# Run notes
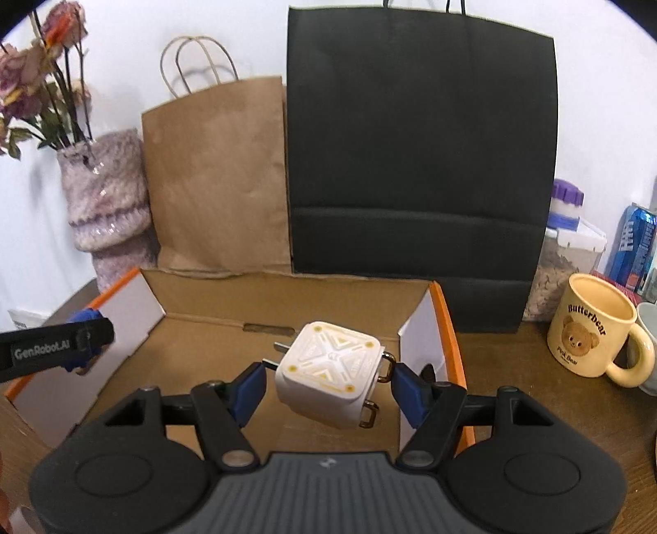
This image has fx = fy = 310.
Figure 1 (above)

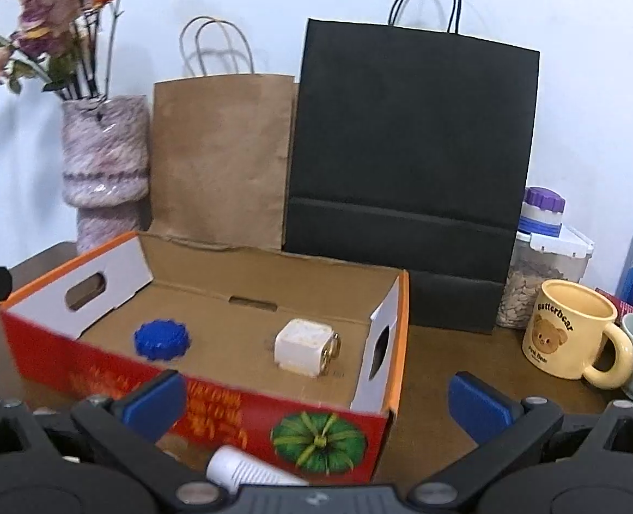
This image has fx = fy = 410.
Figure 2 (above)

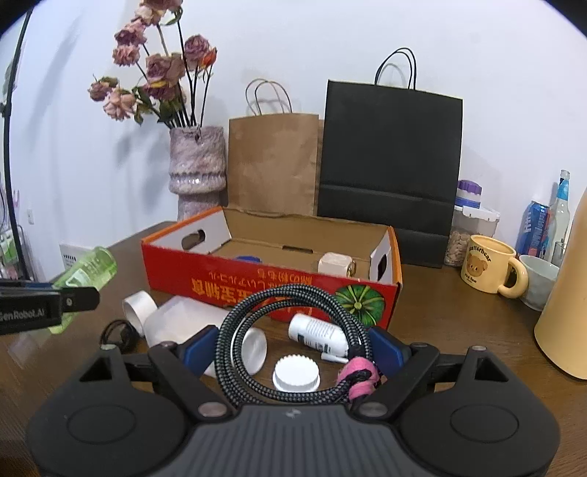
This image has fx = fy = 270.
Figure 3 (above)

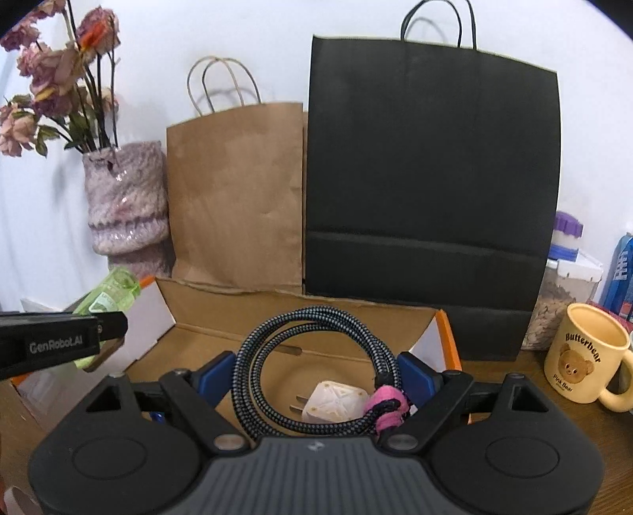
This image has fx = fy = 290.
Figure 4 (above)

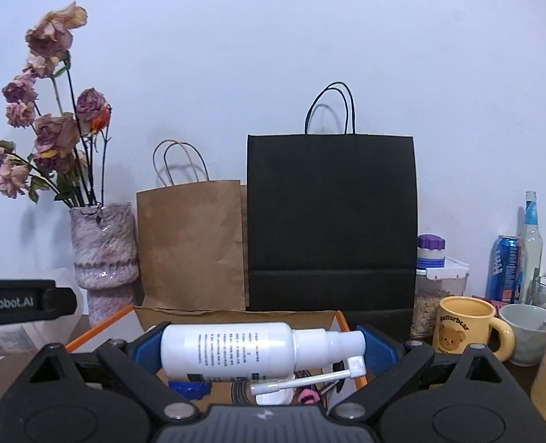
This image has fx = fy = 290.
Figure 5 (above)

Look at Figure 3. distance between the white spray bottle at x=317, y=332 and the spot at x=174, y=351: 0.178 m
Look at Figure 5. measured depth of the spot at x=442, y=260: 0.409 m
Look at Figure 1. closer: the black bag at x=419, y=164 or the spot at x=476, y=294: The black bag at x=419, y=164
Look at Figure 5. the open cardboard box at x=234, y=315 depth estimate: 0.407 m
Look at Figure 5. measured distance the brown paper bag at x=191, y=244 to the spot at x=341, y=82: 0.408 m
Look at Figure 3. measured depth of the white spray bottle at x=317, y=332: 0.258 m
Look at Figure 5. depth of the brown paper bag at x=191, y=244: 0.474 m
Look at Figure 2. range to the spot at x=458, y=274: 0.431 m
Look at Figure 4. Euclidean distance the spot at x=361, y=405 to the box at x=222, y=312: 0.192 m
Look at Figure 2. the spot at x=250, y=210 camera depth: 0.496 m
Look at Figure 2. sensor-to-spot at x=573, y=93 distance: 0.438 m
